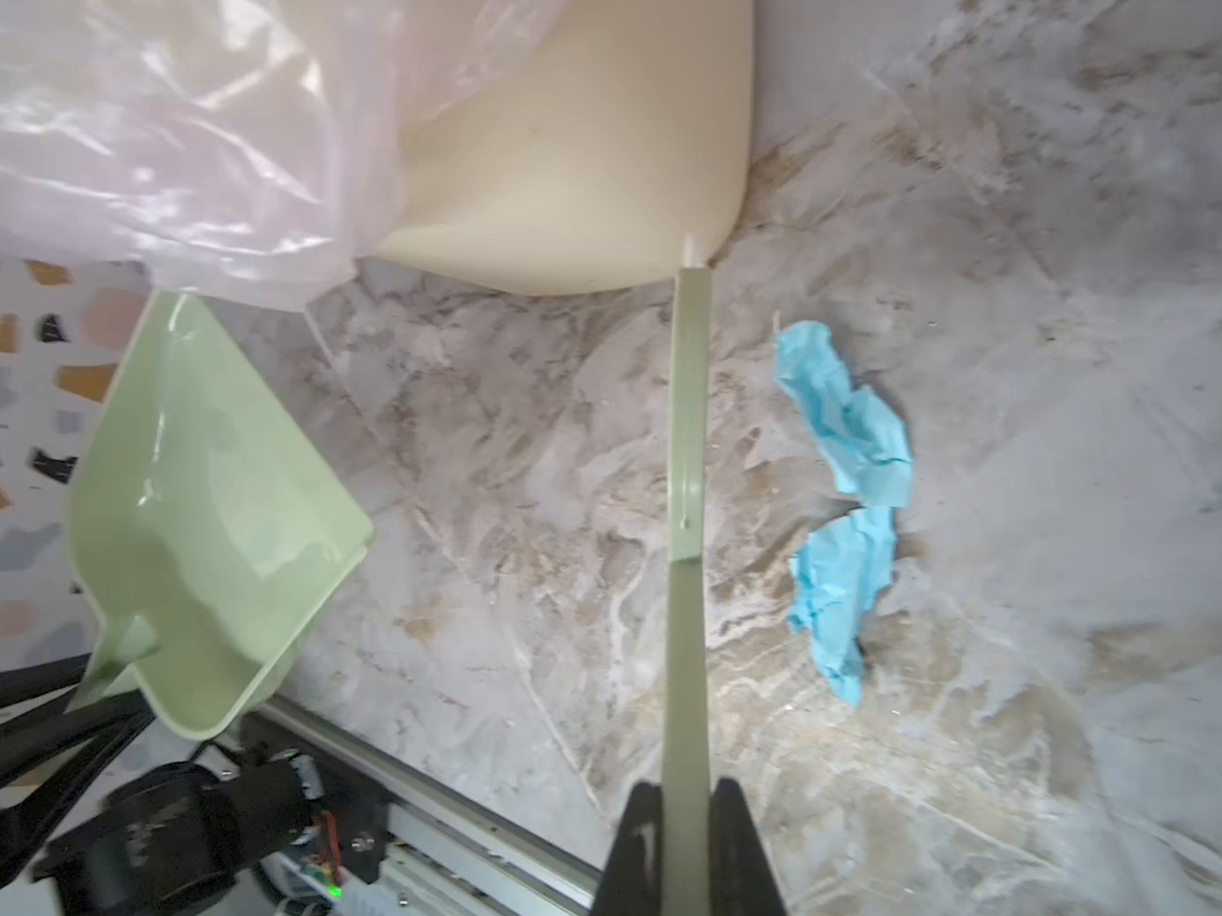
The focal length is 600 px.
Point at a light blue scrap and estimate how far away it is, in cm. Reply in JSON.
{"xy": [854, 422], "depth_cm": 28.3}
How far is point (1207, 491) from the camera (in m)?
0.224
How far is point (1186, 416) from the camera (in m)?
0.227
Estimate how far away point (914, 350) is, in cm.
27.2
